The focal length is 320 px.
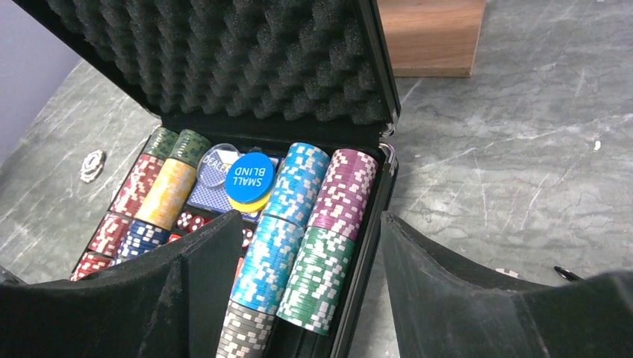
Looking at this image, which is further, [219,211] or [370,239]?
[219,211]

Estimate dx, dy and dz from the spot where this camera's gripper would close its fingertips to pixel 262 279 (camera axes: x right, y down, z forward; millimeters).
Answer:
(-39, 56, 90)

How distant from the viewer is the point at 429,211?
0.858 ft

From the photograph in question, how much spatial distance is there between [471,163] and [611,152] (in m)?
0.094

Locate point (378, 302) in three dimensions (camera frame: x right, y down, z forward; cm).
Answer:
(4.3, 9.5, 24.5)

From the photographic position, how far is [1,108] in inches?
23.26

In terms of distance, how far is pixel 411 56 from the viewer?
1.062 feet

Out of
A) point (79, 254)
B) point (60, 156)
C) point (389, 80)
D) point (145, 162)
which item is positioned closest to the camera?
point (389, 80)

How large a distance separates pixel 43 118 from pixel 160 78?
445 mm

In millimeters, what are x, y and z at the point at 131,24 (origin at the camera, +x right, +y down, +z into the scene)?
(-154, -124, 260)

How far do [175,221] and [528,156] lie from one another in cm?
32.2

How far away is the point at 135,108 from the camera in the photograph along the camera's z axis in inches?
19.44

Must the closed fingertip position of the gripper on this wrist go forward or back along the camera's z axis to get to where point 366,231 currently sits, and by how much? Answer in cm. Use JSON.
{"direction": "forward", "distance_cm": 8.8}

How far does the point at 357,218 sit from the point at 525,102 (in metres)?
0.176

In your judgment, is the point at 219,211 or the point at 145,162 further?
the point at 145,162

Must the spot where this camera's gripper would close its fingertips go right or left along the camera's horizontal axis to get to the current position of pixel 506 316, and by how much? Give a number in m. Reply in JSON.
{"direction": "right", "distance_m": 0.033}

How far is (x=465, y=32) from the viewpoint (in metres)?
0.312

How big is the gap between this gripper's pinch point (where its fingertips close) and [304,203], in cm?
11.2

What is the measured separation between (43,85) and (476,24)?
0.778 meters

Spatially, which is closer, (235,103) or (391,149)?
(391,149)

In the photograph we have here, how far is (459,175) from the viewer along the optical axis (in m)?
0.266

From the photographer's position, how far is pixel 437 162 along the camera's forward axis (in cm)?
27.8

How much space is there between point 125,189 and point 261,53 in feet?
0.740

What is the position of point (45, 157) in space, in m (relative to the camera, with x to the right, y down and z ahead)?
(-0.457, -0.033, 0.529)

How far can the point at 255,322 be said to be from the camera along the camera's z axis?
230mm

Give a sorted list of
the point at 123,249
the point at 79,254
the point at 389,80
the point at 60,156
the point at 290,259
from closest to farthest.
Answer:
the point at 389,80, the point at 290,259, the point at 123,249, the point at 79,254, the point at 60,156

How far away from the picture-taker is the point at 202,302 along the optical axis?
0.101m
